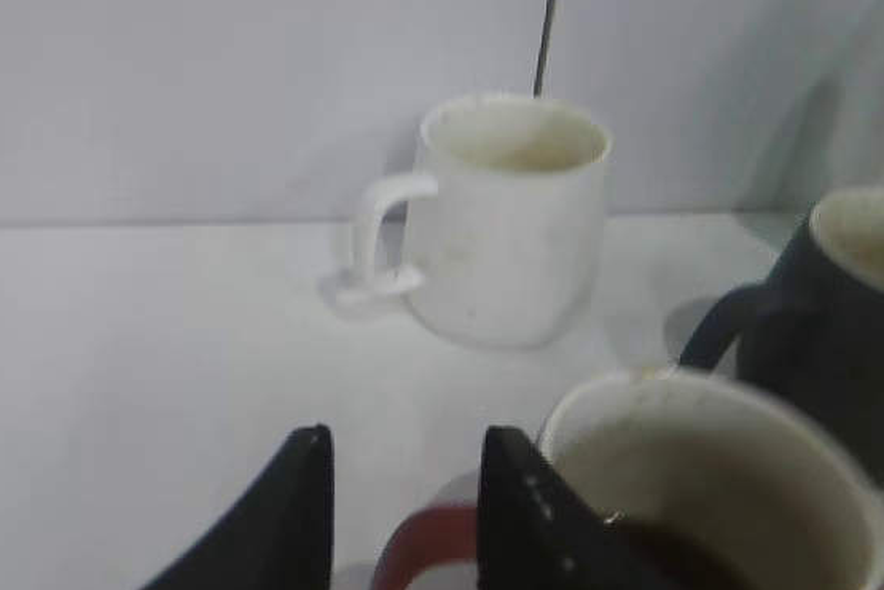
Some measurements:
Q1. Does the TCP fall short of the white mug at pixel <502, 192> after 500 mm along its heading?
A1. Nope

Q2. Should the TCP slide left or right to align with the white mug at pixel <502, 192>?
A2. The white mug at pixel <502, 192> lies to the gripper's right.

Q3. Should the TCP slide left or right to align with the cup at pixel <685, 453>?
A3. In this image, the cup at pixel <685, 453> sits on the gripper's right.

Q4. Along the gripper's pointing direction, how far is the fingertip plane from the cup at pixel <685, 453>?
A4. Along the gripper's pointing direction, the cup at pixel <685, 453> lies ahead of the fingertips by 9.5 cm.

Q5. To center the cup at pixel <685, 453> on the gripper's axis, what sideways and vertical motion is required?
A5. To center the cup at pixel <685, 453> on the tool axis, the gripper moves 8.3 cm to the right and 5.3 cm down.

